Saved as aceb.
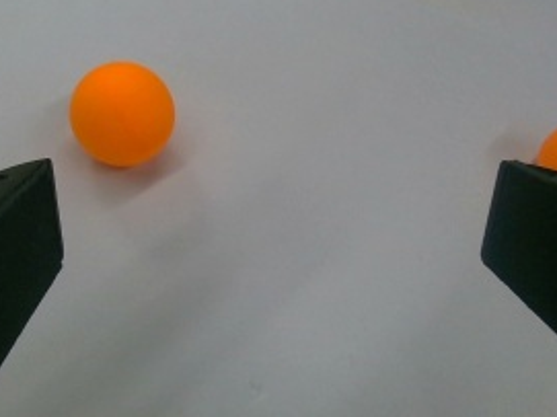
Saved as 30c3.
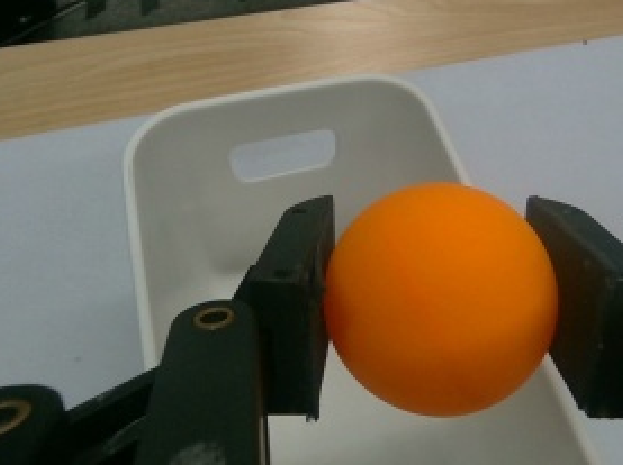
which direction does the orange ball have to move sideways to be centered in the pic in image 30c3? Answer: Left
